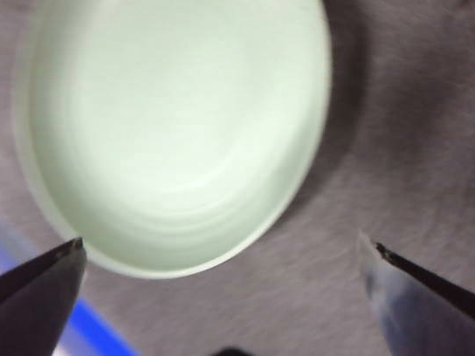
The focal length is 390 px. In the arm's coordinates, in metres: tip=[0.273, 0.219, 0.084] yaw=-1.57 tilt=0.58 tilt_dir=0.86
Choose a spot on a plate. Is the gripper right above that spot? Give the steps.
Plate: at (172, 88)
Where the gripper would land: (289, 223)
Error right in the picture: about -0.067 m
Error up in the picture: about 0.072 m
Picture right, in the arm's axes = (cos(yaw), sin(yaw)) = (cos(-1.57), sin(-1.57)) = (0.001, -1.000)
Picture up, in the arm's axes = (-sin(yaw), cos(yaw)) = (1.000, 0.001)
Move = error right * picture right + error up * picture up = -0.067 * (0.001, -1.000) + 0.072 * (1.000, 0.001) = (0.072, 0.067) m
Goal = tip + move = (0.273, 0.219) + (0.072, 0.067) = (0.345, 0.286) m
Length of the move = sqrt(0.072^2 + 0.067^2) = 0.098 m
Lined up (within 0.02 m)? 0.098 >= 0.02, so no
